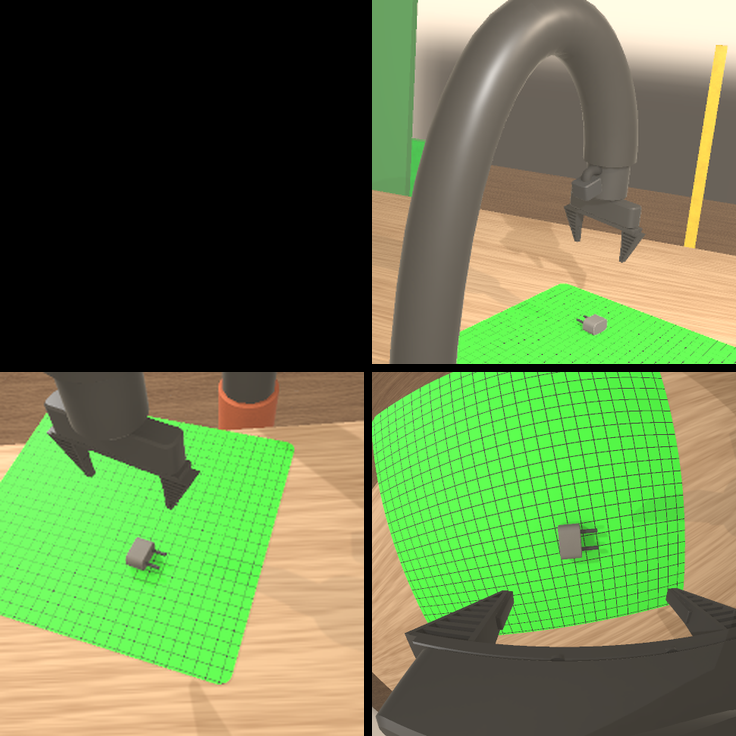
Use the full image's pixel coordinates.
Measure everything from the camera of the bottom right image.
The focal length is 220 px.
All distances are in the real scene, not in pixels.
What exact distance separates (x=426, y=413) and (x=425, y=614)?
0.910 feet

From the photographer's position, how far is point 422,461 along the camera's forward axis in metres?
0.21

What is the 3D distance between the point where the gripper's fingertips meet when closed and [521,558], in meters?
0.15

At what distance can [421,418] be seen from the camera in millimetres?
191

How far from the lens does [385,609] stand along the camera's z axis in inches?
11.24

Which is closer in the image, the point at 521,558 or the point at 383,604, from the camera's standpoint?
the point at 521,558

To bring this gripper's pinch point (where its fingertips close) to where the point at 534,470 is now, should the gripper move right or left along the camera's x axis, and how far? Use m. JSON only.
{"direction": "left", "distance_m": 0.042}

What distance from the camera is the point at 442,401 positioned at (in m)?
0.18

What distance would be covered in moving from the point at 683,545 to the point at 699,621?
18.9cm

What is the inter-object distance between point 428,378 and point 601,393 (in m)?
1.29

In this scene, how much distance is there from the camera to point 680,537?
23.2 cm

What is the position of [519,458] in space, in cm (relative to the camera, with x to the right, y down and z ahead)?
(-3.7, -10.0, 20.9)

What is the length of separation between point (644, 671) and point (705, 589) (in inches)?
11.39

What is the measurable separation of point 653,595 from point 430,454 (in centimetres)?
32.9

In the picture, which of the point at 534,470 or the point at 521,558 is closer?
the point at 534,470

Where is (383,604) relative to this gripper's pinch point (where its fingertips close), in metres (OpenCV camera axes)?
(-0.313, 0.062, 0.171)

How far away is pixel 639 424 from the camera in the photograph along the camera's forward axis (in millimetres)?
192

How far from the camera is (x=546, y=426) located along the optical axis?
0.20m

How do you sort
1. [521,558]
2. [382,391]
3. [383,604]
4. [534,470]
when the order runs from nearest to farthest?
[534,470] < [521,558] < [383,604] < [382,391]

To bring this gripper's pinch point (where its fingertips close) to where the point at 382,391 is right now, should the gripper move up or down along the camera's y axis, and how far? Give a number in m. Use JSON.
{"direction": "up", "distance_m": 1.063}

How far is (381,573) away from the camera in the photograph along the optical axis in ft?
0.86

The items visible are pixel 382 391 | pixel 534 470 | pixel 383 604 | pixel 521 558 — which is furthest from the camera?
pixel 382 391

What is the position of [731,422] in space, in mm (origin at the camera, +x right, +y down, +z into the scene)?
(231, -175, 177)

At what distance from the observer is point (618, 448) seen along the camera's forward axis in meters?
0.20

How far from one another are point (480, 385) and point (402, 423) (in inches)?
4.43

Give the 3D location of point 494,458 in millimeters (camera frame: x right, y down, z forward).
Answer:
(-64, -101, 210)

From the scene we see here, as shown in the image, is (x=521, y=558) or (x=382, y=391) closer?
(x=521, y=558)
